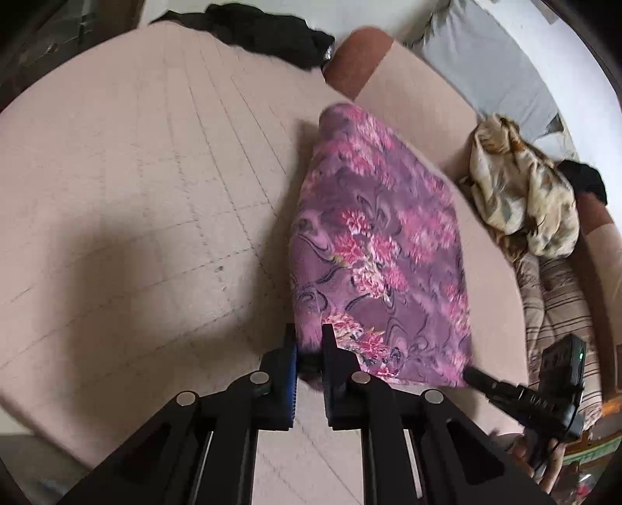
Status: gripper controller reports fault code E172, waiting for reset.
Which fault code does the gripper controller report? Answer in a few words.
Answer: E172
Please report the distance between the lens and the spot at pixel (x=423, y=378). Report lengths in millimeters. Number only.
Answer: 162
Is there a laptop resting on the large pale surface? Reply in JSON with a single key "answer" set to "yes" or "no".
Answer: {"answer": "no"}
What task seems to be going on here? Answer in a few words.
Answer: Folding or handling a cloth
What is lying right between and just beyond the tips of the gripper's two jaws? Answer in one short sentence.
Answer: It is a folded purple cloth with a pink floral pattern.
